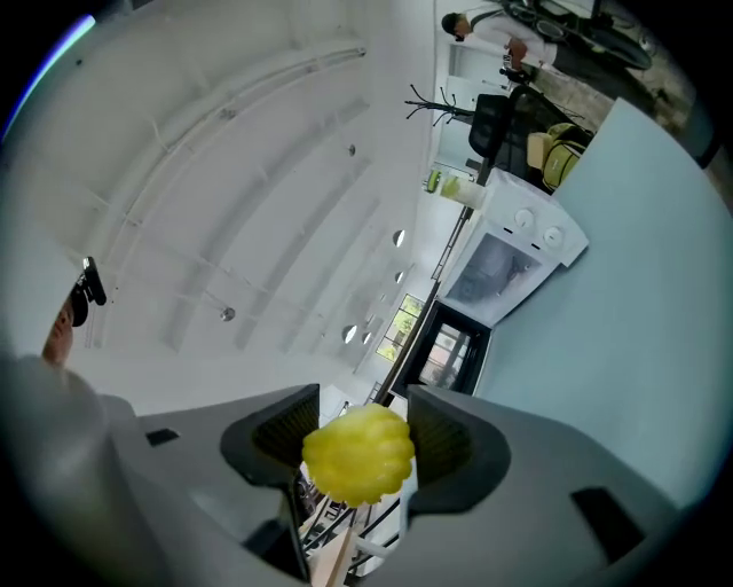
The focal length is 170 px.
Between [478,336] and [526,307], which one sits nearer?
[526,307]

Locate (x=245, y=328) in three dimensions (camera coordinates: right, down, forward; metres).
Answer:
(-2.313, 0.597, 2.912)

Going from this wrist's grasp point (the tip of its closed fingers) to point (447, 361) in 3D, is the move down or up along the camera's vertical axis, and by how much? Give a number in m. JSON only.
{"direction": "down", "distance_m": 0.149}

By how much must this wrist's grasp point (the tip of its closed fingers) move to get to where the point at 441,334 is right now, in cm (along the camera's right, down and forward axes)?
(25.4, 6.8, 42.9)

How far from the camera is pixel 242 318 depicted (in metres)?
2.758

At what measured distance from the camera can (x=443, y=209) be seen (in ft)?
14.003

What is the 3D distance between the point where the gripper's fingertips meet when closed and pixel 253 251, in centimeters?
303.4

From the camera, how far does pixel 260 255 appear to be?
259.5 centimetres

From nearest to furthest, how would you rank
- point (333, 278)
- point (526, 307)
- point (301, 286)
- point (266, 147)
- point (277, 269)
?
point (526, 307)
point (266, 147)
point (277, 269)
point (301, 286)
point (333, 278)

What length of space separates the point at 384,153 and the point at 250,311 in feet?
15.232

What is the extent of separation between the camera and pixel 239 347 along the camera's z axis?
9.570ft

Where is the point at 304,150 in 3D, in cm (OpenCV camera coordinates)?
(-98.8, -233.7, 218.6)

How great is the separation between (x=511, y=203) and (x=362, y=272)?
5780 mm

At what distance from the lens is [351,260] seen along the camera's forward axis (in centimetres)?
507.6

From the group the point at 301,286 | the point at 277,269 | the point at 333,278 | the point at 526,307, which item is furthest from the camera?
the point at 333,278

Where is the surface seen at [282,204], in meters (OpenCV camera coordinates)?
(-1.360, -1.506, 2.456)

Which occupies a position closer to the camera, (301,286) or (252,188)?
(252,188)

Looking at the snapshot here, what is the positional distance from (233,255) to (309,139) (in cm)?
219.2

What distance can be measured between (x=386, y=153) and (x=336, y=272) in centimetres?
334.1

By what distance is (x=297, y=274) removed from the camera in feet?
11.780

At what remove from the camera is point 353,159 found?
3.225 meters

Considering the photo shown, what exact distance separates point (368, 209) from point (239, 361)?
5002mm

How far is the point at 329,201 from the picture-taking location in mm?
3358

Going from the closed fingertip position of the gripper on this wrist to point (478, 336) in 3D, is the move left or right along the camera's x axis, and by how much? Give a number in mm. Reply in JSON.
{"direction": "right", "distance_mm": 387}

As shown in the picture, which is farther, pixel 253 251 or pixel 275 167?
pixel 253 251

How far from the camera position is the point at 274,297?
328.9cm

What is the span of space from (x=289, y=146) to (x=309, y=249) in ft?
6.558
